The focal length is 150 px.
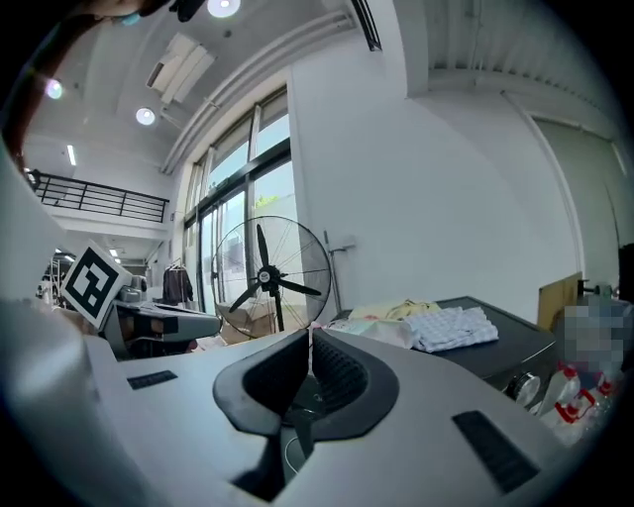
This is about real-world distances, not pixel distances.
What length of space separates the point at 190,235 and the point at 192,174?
1839mm

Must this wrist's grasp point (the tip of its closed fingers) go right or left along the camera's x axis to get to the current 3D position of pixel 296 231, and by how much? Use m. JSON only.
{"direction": "left", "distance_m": 0.117}

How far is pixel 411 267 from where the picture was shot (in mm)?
797

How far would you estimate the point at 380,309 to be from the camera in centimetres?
48.3

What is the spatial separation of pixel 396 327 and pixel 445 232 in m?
0.795

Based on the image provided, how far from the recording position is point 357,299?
933 mm

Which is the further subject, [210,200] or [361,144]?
[210,200]

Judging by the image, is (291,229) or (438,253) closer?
(438,253)

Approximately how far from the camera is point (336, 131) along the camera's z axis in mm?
1044

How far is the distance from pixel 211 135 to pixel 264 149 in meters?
2.265

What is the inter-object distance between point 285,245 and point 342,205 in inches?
19.07

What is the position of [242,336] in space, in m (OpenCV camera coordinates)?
(-0.616, 0.702, 1.116)

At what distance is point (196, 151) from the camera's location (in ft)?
9.327

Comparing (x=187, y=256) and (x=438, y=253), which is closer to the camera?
(x=438, y=253)

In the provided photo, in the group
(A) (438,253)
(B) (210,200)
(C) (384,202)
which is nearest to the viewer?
(A) (438,253)

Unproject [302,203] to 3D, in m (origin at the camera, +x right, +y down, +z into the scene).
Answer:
(-0.092, -0.401, 1.141)

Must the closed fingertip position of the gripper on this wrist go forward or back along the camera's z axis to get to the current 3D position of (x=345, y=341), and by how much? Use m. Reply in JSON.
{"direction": "back", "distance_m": 0.020}

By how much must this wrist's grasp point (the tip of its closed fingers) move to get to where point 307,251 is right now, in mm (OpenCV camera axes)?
(-37, -74, 870)

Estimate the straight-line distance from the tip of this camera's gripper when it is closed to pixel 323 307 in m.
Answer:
0.787

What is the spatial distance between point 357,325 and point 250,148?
269.3cm

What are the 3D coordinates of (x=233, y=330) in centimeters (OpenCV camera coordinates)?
(-73.2, 68.9, 117.5)

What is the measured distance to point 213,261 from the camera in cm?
217.6

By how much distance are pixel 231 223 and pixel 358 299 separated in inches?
81.60

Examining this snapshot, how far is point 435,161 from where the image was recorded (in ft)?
2.400

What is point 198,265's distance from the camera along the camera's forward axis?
244.2cm

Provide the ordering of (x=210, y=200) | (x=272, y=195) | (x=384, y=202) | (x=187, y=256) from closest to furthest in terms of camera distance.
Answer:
(x=384, y=202), (x=272, y=195), (x=210, y=200), (x=187, y=256)

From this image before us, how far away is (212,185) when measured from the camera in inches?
91.14
